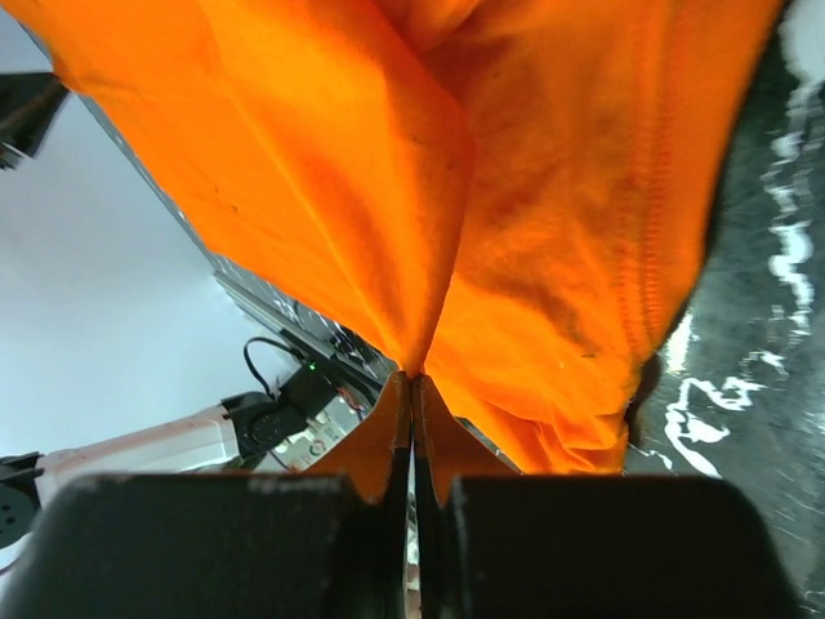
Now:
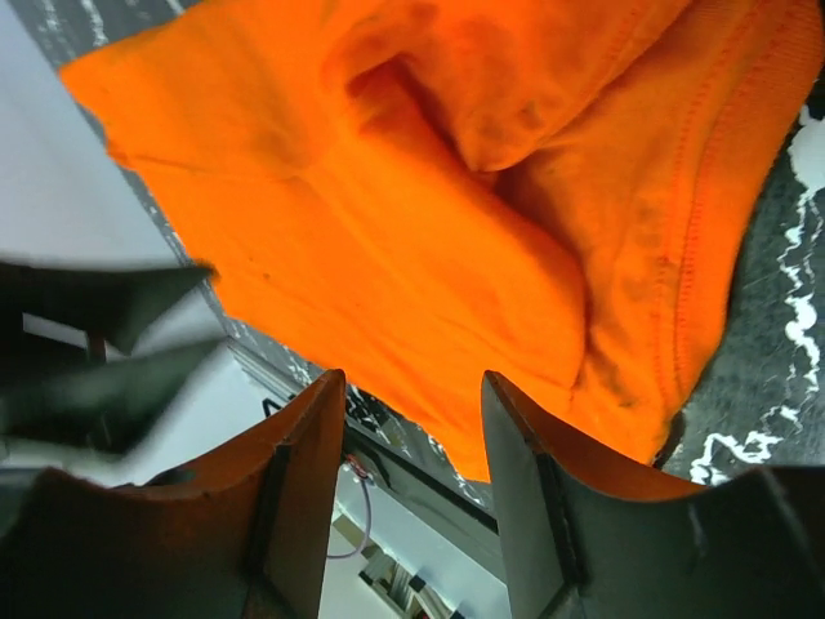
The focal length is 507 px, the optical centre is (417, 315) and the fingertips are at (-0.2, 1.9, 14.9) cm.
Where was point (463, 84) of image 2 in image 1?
out of view
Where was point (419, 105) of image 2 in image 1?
out of view
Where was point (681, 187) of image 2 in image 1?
[646, 86]
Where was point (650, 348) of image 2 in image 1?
[614, 289]
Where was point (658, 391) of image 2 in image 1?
[624, 337]
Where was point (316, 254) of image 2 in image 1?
[274, 183]
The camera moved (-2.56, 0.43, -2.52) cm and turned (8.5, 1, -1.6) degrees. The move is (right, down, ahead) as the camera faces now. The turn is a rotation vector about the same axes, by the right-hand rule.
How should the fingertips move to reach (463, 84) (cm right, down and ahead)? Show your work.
Match in image 1: out of view, so can't triangulate
Estimated depth ~ 16.2 cm
Right of the camera = (x - centre x) * depth / focal length = (463 - 417) * 16.2 / 507 = 1.5 cm
Down from the camera = (y - centre y) * depth / focal length = (84 - 315) * 16.2 / 507 = -7.4 cm
Offset = (right, down, depth) - fingertips = (1.5, -7.4, 16.2) - (-0.2, 1.9, 14.9) = (1.7, -9.3, 1.3) cm
Would closing now pinch that exact spot? no
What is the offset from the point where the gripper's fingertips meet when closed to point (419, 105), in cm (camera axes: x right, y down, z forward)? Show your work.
Match in image 1: out of view, so can't triangulate
Estimated depth ~ 17.5 cm
Right of the camera = (x - centre x) * depth / focal length = (419 - 417) * 17.5 / 507 = 0.1 cm
Down from the camera = (y - centre y) * depth / focal length = (105 - 315) * 17.5 / 507 = -7.2 cm
Offset = (right, down, depth) - fingertips = (0.1, -7.2, 17.5) - (-0.2, 1.9, 14.9) = (0.3, -9.1, 2.6) cm
Would closing now pinch that exact spot? no
